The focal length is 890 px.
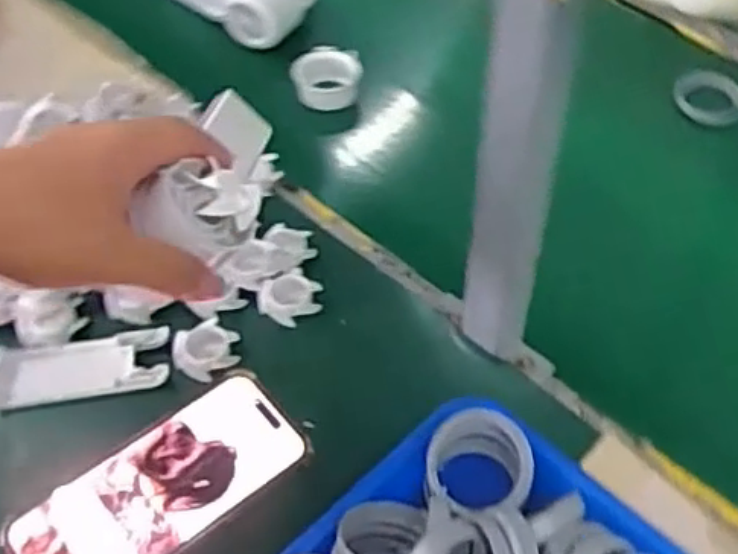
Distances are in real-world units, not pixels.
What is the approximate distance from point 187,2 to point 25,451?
0.480 meters

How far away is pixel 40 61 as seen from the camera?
846mm

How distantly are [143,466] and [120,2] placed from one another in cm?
94.8

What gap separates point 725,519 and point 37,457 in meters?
0.447

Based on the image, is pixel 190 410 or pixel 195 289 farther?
pixel 190 410

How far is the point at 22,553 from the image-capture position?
525 mm

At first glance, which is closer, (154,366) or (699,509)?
(699,509)

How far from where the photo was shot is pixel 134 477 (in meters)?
0.546

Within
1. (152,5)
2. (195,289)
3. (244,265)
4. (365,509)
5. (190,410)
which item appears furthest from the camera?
(152,5)

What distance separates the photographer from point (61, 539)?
529 mm

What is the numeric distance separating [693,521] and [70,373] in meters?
0.406

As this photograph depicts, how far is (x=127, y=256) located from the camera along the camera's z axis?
16.87 inches

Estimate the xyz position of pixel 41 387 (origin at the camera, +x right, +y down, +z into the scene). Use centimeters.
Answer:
(-20.8, 7.0, 60.4)

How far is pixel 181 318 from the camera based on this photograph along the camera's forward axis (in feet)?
2.055

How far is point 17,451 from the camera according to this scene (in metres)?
0.627

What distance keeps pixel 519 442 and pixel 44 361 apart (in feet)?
1.040

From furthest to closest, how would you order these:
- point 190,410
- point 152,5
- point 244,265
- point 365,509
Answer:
point 152,5 > point 244,265 > point 190,410 > point 365,509

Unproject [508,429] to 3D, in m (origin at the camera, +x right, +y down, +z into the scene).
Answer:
(0.083, 0.090, 0.524)

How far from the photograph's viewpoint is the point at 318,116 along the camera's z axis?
2.649 feet

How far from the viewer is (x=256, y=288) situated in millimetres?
637

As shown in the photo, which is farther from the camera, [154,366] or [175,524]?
[154,366]

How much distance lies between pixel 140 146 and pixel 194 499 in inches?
8.19

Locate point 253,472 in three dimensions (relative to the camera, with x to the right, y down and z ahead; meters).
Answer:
(-0.067, 0.116, 0.546)
